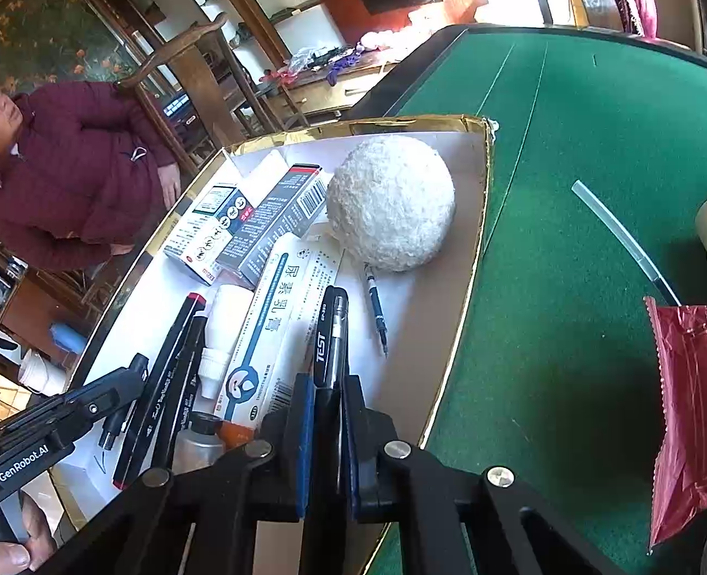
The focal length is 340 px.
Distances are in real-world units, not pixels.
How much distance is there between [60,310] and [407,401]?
2725mm

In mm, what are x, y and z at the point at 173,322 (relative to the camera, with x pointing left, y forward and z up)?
(135, 228, -26)

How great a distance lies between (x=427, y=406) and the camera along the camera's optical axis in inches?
5.35

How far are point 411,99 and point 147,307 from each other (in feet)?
1.066

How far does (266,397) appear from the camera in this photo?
0.149m

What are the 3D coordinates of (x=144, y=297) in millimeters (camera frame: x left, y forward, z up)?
(162, 227, -7)

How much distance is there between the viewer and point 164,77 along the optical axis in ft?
7.388

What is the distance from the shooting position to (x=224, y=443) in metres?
0.139

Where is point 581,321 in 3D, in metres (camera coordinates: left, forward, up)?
(-0.109, 0.133, -0.015)

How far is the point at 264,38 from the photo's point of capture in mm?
2042

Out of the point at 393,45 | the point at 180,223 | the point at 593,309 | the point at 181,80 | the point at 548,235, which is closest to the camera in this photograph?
the point at 593,309

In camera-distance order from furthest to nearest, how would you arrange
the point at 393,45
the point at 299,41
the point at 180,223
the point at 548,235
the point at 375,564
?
the point at 299,41, the point at 393,45, the point at 180,223, the point at 548,235, the point at 375,564

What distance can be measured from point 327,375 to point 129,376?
0.135 meters

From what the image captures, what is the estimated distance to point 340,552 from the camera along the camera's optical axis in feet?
0.225

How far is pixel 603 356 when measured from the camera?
120mm

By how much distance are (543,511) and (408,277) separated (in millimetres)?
136

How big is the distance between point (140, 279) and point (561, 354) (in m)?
0.279

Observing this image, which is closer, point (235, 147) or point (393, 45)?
point (235, 147)

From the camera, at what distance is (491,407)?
0.431 ft

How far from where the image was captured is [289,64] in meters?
2.121

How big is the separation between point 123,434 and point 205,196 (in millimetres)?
193

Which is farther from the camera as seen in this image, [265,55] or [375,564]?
[265,55]

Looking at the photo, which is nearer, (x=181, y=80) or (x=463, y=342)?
(x=463, y=342)
